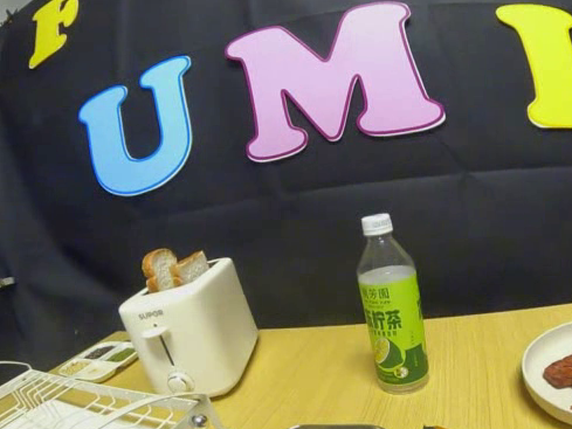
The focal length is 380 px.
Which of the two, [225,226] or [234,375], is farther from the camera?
[225,226]

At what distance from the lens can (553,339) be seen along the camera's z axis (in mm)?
320

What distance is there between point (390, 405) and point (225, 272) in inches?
12.04

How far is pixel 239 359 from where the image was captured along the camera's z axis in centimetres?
47.3

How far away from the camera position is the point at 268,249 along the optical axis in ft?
2.243

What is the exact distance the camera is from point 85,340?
88.3 cm

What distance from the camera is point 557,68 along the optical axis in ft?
1.600

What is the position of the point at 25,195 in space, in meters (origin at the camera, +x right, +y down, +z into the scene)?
(-0.739, -0.101, 0.905)

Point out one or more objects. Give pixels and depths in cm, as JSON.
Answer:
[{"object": "white toaster", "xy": [190, 331], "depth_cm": 41.5}, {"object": "green-labelled bottle", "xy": [392, 309], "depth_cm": 33.7}]

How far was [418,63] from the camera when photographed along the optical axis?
56.5 centimetres

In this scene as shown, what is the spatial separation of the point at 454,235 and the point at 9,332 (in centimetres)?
116.4

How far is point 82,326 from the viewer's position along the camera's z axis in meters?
0.879

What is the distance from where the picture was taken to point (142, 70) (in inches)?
28.96

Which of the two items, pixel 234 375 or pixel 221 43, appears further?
pixel 221 43

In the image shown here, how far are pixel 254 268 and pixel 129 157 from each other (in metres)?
0.383

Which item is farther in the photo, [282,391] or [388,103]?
[388,103]

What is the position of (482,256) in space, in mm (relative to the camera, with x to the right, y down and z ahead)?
(319, 69, 564)

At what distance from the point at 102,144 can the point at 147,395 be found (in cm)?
65.9
